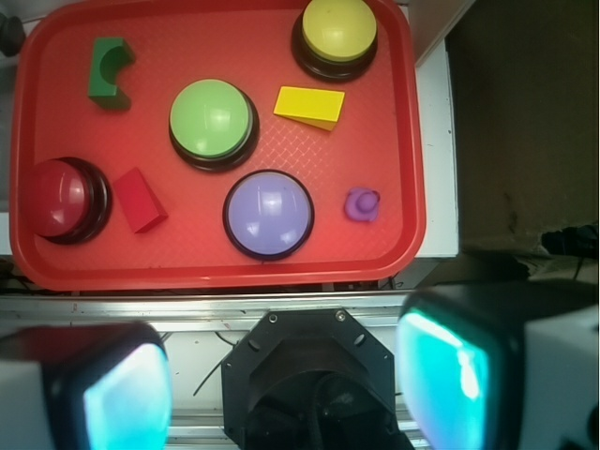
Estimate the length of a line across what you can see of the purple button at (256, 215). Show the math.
Actual size ≈ 7.6 cm
Opposite edges: (224, 215), (312, 215)
Apparent size = 312 - 224 = 88 px
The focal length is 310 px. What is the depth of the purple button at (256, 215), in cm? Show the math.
Distance from the camera = focal length * actual size / apparent size = 310 * 7.6 / 88 = 26.8 cm
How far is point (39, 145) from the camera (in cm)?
29.1
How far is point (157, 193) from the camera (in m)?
0.291
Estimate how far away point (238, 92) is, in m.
0.263
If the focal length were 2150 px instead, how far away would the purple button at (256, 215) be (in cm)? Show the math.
Distance from the camera = focal length * actual size / apparent size = 2150 * 7.6 / 88 = 185.7 cm
